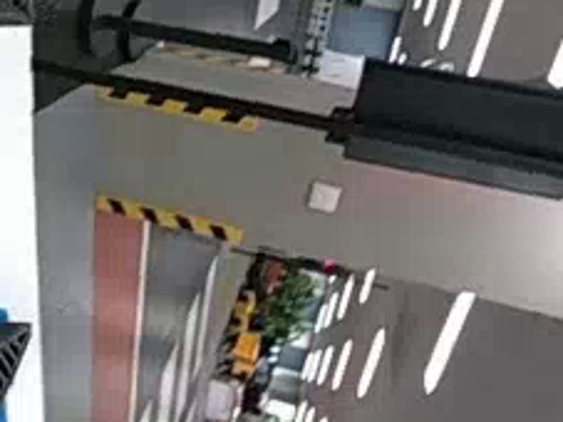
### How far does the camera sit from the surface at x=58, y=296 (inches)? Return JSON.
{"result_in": 104.0}

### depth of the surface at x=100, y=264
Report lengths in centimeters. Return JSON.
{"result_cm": 314.7}

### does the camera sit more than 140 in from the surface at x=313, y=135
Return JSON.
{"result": false}

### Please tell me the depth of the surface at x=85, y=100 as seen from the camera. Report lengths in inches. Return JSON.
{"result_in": 93.5}

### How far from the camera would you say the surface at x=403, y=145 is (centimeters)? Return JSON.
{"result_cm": 164.0}

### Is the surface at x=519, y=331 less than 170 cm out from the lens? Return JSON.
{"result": false}

